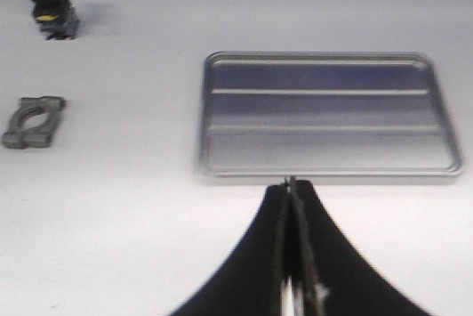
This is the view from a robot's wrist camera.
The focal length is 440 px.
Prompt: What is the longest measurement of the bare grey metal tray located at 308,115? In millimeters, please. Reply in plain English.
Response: The longest measurement of the bare grey metal tray located at 308,115 is around 232 millimeters.

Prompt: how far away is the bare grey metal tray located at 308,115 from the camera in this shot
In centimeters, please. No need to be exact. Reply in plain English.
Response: The bare grey metal tray located at 308,115 sits 42 centimeters from the camera.

